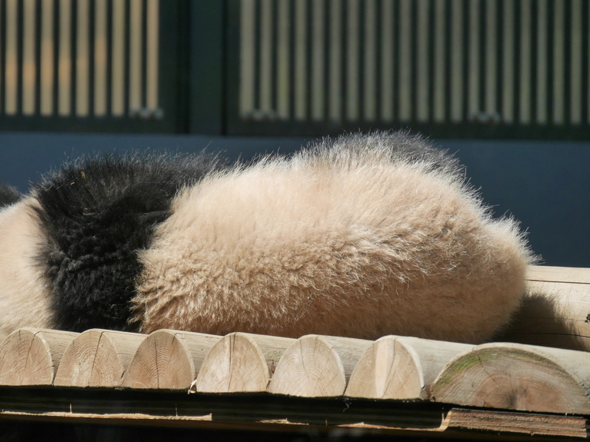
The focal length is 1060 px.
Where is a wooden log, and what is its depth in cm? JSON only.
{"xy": [401, 367], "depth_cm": 149.4}
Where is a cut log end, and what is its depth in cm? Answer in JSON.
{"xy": [168, 360], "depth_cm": 163.1}
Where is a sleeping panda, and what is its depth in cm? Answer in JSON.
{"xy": [248, 245], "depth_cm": 178.9}
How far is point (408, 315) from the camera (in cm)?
181.2
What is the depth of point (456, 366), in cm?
148.4
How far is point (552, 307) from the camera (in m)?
2.077
